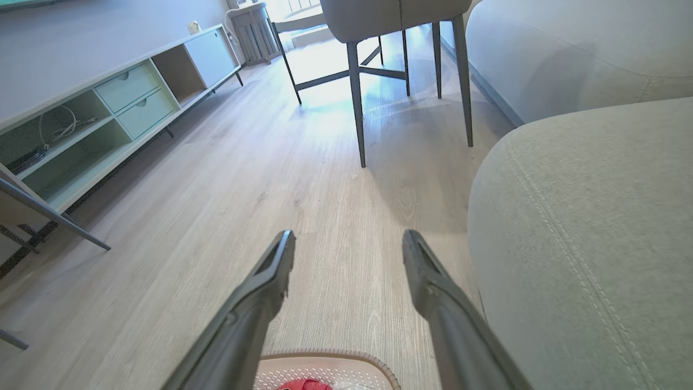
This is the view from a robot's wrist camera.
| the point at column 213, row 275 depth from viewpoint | 79.2 centimetres |
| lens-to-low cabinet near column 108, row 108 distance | 131.1 centimetres |
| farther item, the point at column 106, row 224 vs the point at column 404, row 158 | the point at column 106, row 224 |
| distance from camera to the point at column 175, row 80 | 196.2 centimetres |
